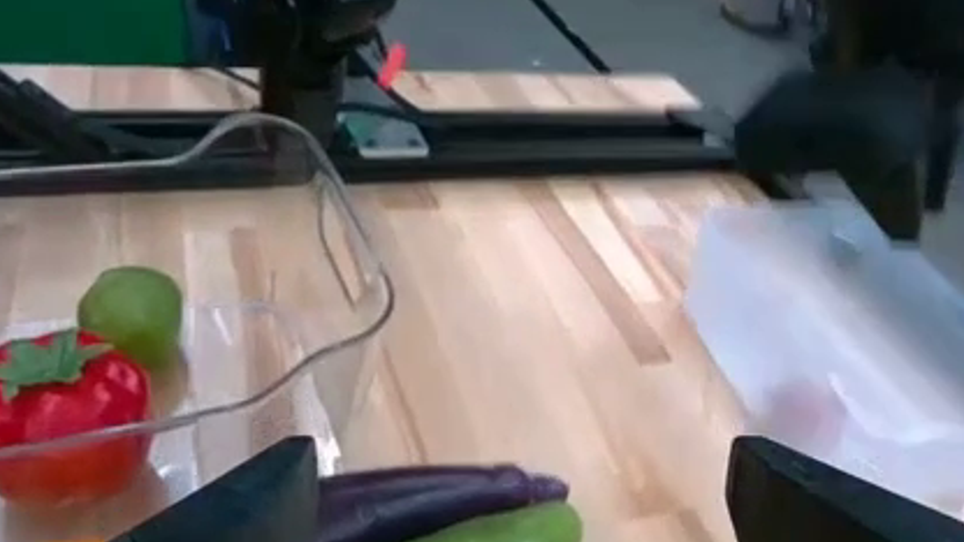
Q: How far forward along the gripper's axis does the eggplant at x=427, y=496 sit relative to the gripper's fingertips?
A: 16.9 cm
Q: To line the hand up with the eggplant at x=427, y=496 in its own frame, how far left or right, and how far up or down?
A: 2.9 cm left, 10.8 cm down
